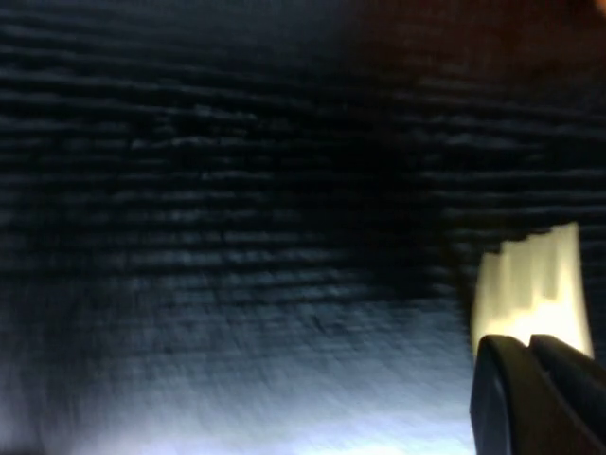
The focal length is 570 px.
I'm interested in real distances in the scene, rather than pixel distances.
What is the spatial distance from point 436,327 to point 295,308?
41mm

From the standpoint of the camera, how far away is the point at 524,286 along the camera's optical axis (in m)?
0.16

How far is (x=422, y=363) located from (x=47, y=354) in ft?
0.31

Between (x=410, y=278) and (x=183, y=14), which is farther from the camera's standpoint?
(x=410, y=278)

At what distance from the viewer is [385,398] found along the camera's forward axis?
0.516 ft

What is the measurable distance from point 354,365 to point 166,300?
53 millimetres

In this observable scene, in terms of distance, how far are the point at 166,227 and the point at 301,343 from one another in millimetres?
46

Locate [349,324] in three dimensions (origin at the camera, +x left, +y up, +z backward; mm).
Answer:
(-13, -23, -150)

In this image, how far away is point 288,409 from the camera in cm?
15.0

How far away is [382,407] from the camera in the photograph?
15.8 centimetres

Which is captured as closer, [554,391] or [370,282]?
[554,391]

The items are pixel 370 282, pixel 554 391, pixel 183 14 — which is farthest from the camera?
pixel 370 282

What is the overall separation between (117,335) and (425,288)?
79 millimetres

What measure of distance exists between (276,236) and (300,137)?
24mm

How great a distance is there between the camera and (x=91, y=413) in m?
0.14

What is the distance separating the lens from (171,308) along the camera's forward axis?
0.447 feet

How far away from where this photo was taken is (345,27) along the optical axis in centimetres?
13.0

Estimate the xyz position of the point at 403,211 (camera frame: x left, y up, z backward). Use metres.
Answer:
(-0.026, 0.006, -0.145)

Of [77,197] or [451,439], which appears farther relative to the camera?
[451,439]

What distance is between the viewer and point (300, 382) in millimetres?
149

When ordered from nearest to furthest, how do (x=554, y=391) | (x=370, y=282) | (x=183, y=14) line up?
(x=554, y=391), (x=183, y=14), (x=370, y=282)

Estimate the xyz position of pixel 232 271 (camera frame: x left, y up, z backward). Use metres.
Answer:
(0.016, -0.009, -0.138)

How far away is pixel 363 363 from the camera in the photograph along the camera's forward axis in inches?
6.02
